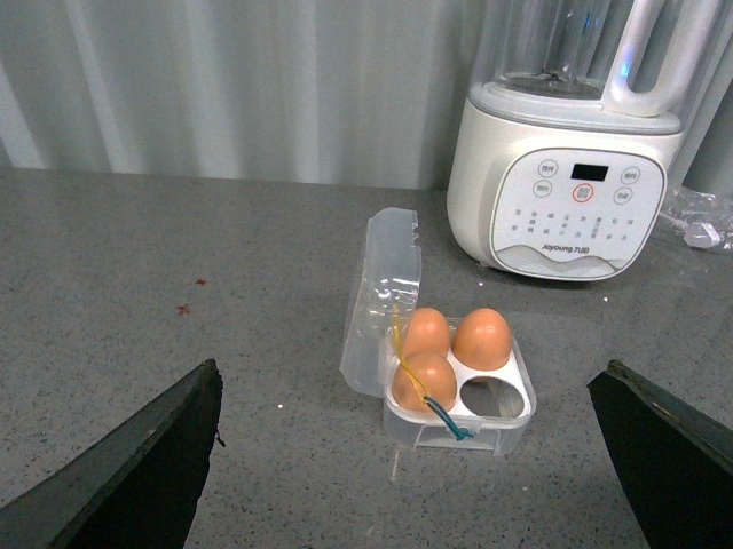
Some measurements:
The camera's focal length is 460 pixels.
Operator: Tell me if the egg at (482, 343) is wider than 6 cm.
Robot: nope
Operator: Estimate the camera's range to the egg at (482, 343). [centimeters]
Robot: about 31 cm
